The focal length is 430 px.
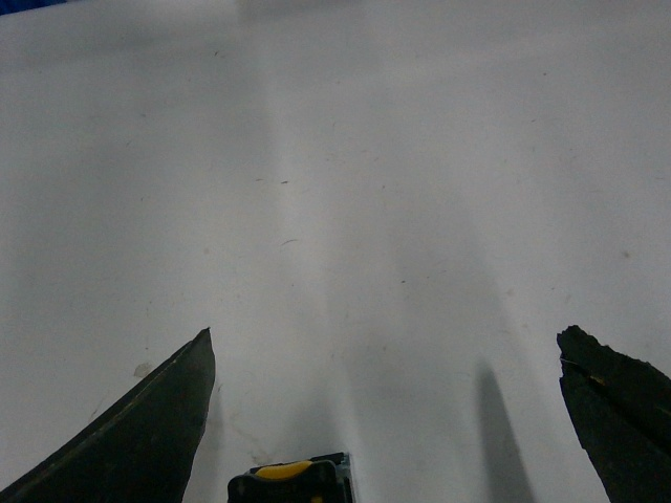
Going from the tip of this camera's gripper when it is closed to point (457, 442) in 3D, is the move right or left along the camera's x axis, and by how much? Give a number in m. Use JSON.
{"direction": "right", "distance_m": 0.022}

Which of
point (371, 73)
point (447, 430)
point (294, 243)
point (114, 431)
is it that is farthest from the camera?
point (371, 73)

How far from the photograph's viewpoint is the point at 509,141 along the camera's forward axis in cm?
15.6

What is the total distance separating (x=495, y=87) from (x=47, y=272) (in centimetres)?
17.9

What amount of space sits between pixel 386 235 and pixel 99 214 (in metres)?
0.105

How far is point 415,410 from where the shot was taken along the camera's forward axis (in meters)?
0.125

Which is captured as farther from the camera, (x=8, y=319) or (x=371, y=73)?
(x=371, y=73)

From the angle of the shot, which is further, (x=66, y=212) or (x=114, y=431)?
(x=66, y=212)

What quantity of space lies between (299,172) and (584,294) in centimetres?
10.5

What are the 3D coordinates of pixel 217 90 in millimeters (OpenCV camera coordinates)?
(-53, -70, 171)

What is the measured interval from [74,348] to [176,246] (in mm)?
45

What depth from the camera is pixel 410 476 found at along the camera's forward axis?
0.118 m

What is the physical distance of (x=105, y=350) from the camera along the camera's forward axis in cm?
13.5

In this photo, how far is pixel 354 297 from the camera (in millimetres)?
138

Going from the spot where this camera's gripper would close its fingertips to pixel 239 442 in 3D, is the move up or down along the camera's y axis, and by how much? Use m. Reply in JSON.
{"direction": "down", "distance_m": 0.030}

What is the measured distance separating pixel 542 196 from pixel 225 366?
0.395 ft

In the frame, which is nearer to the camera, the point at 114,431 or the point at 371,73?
the point at 114,431

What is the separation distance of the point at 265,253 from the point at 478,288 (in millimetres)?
71

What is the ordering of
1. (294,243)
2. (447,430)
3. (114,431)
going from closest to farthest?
1. (114,431)
2. (447,430)
3. (294,243)

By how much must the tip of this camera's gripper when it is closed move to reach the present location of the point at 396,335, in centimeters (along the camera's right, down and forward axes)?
(0.6, 0.0, 3.3)

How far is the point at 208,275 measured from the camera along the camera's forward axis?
143 mm

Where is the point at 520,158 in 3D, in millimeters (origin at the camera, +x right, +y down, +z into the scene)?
(62, -38, 154)

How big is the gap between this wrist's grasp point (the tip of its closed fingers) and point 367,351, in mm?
32

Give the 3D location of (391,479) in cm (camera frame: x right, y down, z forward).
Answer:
(1.2, 6.0, 11.8)

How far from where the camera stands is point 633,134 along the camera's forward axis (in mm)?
156

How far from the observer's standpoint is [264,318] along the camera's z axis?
0.137 m

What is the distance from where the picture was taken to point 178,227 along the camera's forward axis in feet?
0.493
